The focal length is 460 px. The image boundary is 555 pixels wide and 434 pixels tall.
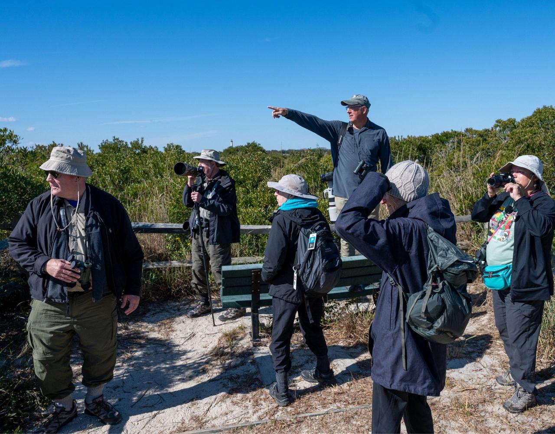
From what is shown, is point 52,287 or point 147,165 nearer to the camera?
point 52,287

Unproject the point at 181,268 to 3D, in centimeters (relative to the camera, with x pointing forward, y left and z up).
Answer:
(595, 126, -67)

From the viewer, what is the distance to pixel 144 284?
574 centimetres

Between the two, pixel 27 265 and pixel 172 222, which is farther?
pixel 172 222

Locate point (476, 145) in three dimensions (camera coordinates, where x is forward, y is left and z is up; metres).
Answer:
(13.01, -5.67, 2.04)

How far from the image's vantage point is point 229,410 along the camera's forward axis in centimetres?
351

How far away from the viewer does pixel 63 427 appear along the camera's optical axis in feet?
10.8

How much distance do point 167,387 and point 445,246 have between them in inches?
111

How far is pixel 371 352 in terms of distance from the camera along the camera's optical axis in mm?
2461

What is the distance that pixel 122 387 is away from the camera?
152 inches

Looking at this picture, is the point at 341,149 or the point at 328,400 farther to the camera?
the point at 341,149

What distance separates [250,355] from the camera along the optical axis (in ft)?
14.3

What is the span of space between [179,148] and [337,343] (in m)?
9.66

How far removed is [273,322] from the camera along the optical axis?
3619 millimetres

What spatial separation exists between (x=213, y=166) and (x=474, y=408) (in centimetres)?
338

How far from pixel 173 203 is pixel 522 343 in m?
5.47

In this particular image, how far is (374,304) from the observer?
5180 millimetres

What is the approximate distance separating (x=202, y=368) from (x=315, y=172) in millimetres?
6514

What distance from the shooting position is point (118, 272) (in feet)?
10.7

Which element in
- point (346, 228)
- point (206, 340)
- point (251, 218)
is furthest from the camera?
point (251, 218)

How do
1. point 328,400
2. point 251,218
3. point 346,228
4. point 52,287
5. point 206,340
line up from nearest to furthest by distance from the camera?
point 346,228 < point 52,287 < point 328,400 < point 206,340 < point 251,218

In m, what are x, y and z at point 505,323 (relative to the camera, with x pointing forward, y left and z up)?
(3.58, -1.79, -0.84)

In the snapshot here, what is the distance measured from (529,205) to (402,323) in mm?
1646
